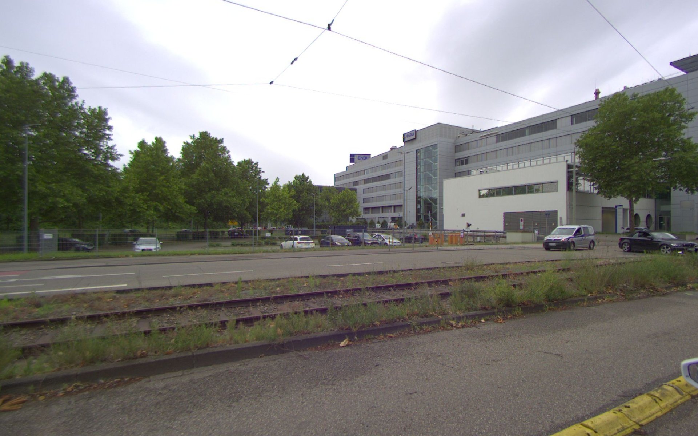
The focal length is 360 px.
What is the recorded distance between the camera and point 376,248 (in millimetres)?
22537

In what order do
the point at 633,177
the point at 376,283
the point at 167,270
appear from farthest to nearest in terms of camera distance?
the point at 633,177
the point at 167,270
the point at 376,283

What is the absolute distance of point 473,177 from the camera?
62.3 meters

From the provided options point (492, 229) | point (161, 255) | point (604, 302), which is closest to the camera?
point (604, 302)

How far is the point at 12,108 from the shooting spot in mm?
27940

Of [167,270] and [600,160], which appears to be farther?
[600,160]

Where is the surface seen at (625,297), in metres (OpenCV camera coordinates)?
(6.00, 1.63, 7.85)

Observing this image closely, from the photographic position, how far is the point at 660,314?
6.38m

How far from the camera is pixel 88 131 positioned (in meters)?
34.3

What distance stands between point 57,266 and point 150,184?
34235 mm

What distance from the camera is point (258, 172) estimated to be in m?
78.1

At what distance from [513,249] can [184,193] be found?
50806 millimetres

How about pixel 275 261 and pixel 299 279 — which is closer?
pixel 299 279

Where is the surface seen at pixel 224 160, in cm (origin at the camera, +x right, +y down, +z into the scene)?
(-2108, -957, 5925)

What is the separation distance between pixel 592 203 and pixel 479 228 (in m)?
17.0

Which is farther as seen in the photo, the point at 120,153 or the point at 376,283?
the point at 120,153

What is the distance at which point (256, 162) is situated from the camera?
7625 centimetres

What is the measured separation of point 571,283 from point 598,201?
54.5 m

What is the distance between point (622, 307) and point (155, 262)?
618 inches

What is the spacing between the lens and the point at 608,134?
4337 cm

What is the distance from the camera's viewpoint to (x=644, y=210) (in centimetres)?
6025

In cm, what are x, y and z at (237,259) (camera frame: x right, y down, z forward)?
(-523, 171, 1637)

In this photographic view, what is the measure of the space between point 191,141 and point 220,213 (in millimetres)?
14275
